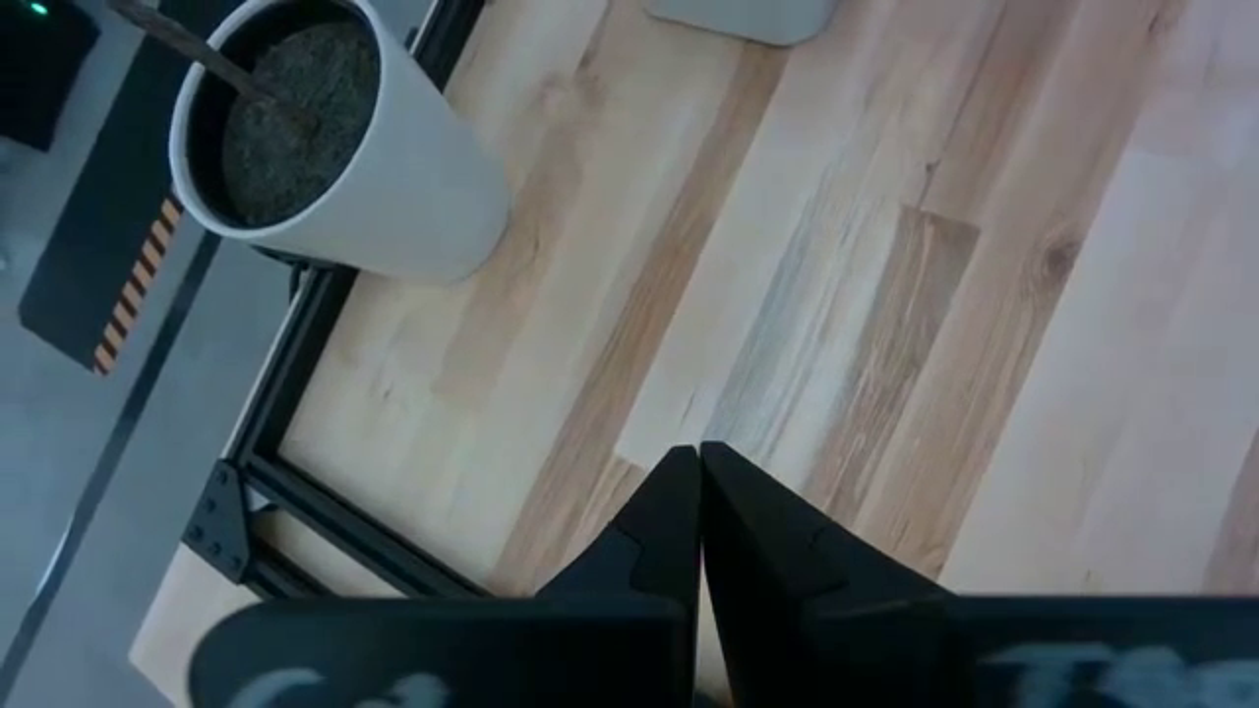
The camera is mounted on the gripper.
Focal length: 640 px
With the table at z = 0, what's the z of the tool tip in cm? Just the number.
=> 23.1
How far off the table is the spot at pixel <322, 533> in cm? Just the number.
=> 1.8
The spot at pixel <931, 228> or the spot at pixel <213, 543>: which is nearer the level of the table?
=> spot at pixel <931, 228>
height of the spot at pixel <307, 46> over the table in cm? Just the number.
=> 12.2
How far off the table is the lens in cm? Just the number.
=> 33.9
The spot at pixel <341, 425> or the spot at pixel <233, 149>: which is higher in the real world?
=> spot at pixel <233, 149>
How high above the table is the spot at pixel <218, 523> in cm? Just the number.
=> 2.5
